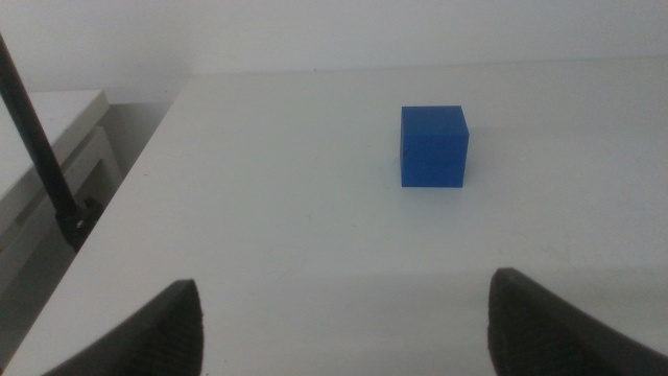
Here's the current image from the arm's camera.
Question: Is the gripper going to be short of the thin dark rod at x=43, y=146 even after moving 10cm in the direction it points?
Answer: Yes.

Question: Is the thin dark rod at x=43, y=146 on the gripper's right or left side?
Answer: Measured against the claw, the thin dark rod at x=43, y=146 lies left.

